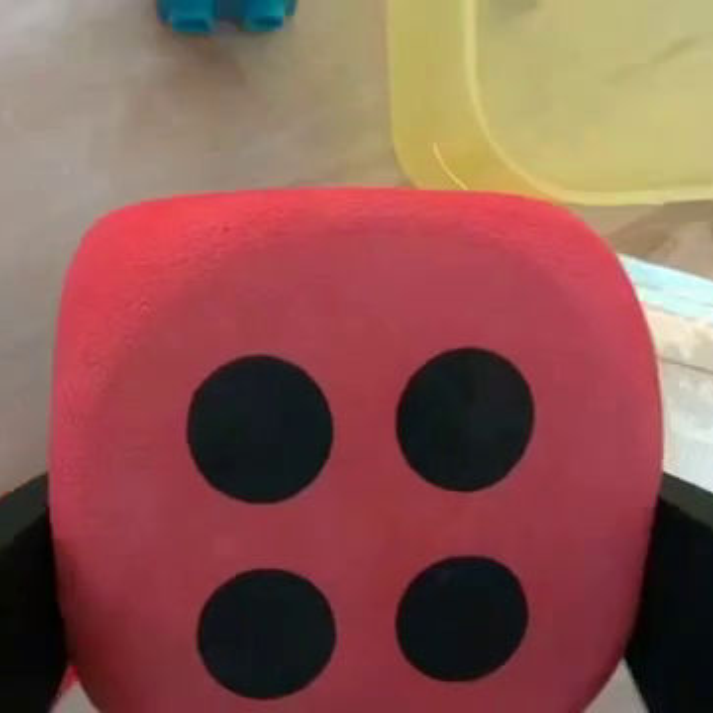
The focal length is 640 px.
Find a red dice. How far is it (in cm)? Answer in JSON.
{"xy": [357, 436], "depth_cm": 7.6}
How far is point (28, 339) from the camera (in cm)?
14.3
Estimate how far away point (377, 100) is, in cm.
14.7
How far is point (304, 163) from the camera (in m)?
0.147
